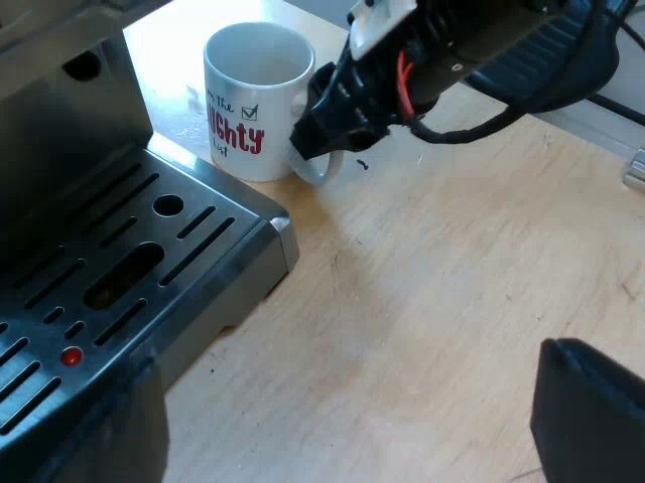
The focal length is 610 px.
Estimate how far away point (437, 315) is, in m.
0.433
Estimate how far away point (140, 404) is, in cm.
10.5
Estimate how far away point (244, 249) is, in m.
0.378
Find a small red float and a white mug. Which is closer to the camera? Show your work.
Small red float: at (71, 355), depth ≈ 32.2 cm
White mug: at (252, 96), depth ≈ 42.3 cm
Comparison: 32.2 < 42.3
Closer to the camera: small red float
